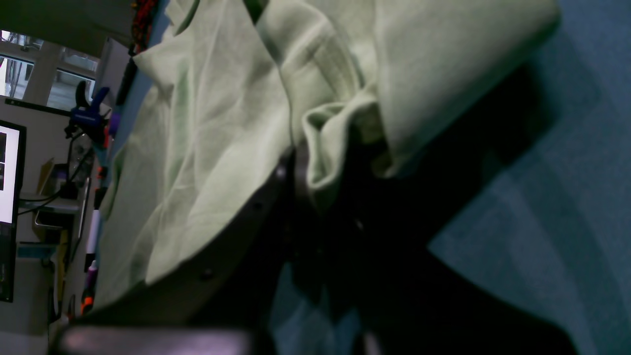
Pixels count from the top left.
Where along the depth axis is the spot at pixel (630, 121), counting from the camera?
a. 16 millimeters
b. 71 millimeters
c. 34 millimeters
b
